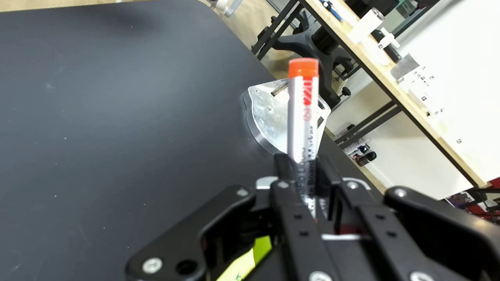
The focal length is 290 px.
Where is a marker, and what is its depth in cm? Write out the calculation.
Location: (302, 66)
Edges: (287, 137), (316, 138)
Apparent size = √((316 − 287)² + (138 − 137)²) = 29 px
Actual size ≈ 1.6 cm
Distance from the camera = focal length × actual size ÷ apparent size = 290 × 1.6 ÷ 29 = 16.0 cm
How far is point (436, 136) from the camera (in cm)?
144.8
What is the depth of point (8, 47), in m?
0.338
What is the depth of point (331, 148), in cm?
65.0
